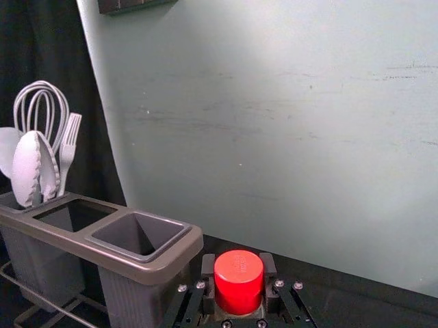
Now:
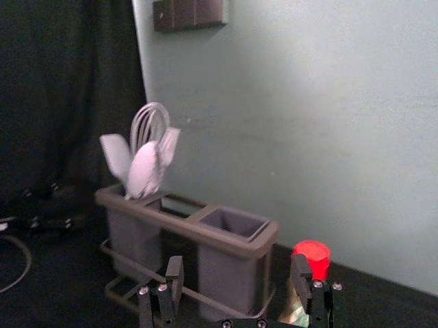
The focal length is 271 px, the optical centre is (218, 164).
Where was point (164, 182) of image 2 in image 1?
[126, 182]
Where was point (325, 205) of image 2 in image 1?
[298, 194]
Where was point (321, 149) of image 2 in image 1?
[289, 133]
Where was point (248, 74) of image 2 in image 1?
[205, 56]
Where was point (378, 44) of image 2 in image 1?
[341, 11]
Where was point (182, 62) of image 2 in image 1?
[134, 48]
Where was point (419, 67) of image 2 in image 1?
[386, 35]
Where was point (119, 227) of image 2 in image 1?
[14, 247]
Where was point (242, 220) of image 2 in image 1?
[159, 227]
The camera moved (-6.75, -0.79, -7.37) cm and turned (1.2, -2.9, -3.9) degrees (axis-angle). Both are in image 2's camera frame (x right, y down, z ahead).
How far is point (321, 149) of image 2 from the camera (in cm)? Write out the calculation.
Same point in image 1: (289, 133)
Lens distortion: small
Without the rotation = (289, 133) rotated by (-1.2, 2.9, 3.9) degrees = (305, 144)
Shift in x = 305 - 321 = -16 px
Pixels from centre = 305 - 218 = 87 px
Depth = (focal length * move right - pixels from centre * move ahead) / shift = (271 * (-6.75) - 87 * (-7.37)) / (-16) = (-1829.25 - (-641.19)) / (-16) = -1188.06 / (-16) = 74.3 cm
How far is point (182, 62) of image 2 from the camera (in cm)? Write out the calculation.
Same point in image 1: (134, 48)
Lens distortion: small
Without the rotation = (134, 48) rotated by (-1.2, 2.9, 3.9) degrees = (157, 51)
Shift in x = 157 - 182 = -25 px
Pixels from centre = 157 - 218 = -61 px
Depth = (focal length * move right - pixels from centre * move ahead) / shift = (271 * (-6.75) - (-61) * (-7.37)) / (-25) = (-1829.25 - 449.57) / (-25) = -2278.82 / (-25) = 91.2 cm
